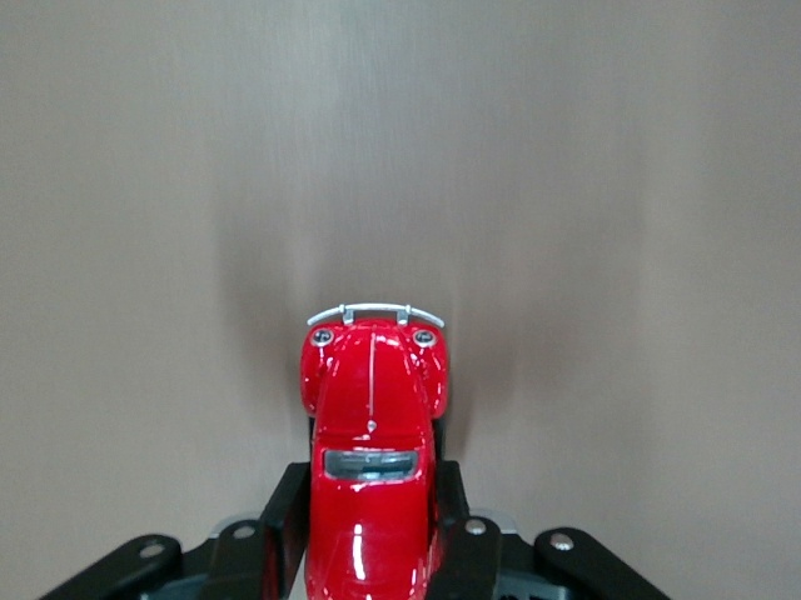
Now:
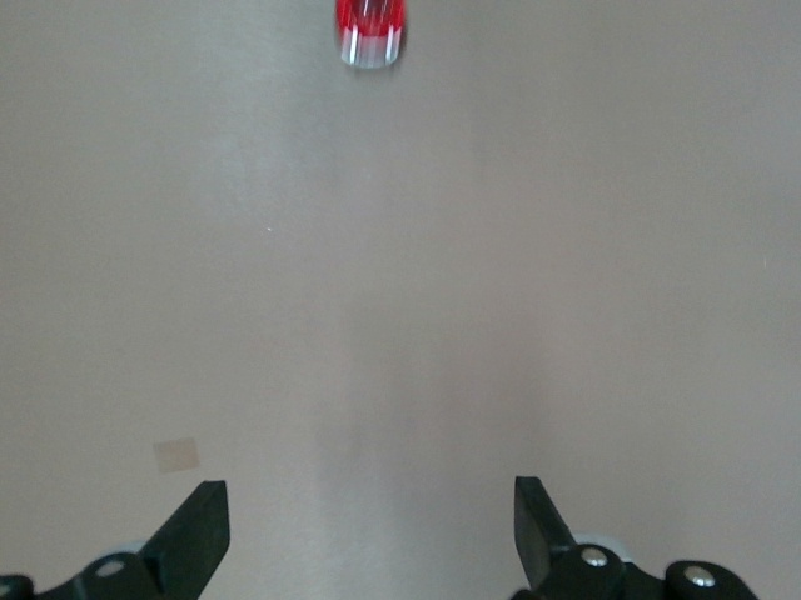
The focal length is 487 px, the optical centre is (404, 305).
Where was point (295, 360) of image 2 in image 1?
out of view
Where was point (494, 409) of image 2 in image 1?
[645, 65]
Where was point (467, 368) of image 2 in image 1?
out of view
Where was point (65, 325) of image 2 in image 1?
out of view
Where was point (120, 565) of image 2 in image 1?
on the gripper
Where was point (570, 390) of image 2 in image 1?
out of view
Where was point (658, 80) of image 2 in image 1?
out of view
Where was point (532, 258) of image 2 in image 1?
out of view
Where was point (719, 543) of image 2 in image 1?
out of view
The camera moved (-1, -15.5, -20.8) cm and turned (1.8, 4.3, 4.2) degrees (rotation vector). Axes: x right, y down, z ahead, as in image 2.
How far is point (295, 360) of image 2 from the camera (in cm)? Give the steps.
In image 1: out of view, so can't triangulate
Estimated depth ≈ 35.2 cm
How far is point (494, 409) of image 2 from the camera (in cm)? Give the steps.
In image 1: (645, 65)
Lens distortion: small
With the camera's turn undone = (645, 65) rotated by (-1.8, -4.3, -4.2) degrees = (581, 76)
Disparity in y = 76 - 409 = -333 px
Pixels from centre = 76 - 305 = -229 px
Depth = (focal length * move down - pixels from centre * move ahead) / disparity = (487 * (-15.5) - (-229) * (-20.8)) / (-333) = (-7548.5 - 4763.2) / (-333) = -12311.7 / (-333) = 37.0 cm
